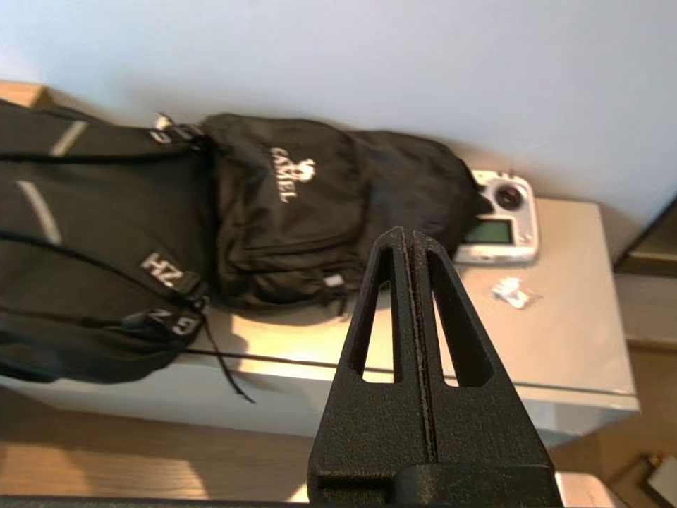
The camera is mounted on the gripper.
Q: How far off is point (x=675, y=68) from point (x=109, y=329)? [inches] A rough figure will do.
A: 29
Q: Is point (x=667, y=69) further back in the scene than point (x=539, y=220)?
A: nope
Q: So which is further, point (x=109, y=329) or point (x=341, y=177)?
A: point (x=341, y=177)
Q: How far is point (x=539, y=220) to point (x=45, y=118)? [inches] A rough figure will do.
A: 28
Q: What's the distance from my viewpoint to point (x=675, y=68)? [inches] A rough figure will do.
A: 21
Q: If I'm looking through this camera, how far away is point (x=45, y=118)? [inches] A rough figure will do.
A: 22
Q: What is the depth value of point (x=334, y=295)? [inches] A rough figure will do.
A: 24
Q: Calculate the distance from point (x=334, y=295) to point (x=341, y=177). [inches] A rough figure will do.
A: 7
